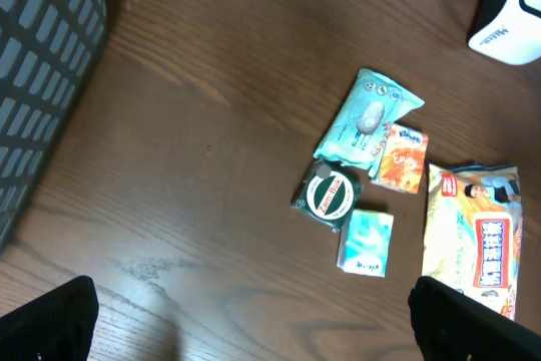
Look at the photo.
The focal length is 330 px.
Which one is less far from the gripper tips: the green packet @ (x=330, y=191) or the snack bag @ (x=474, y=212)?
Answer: the green packet
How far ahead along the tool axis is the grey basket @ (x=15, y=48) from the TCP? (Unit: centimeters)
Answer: 15.8 centimetres
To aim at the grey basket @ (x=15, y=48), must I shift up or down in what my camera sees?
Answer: up
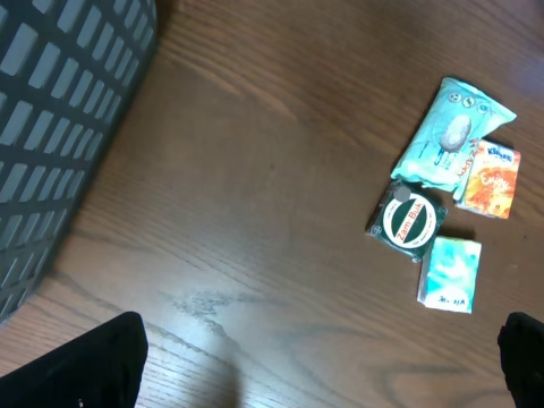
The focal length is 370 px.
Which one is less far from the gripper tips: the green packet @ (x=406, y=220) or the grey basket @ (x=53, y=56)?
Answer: the grey basket
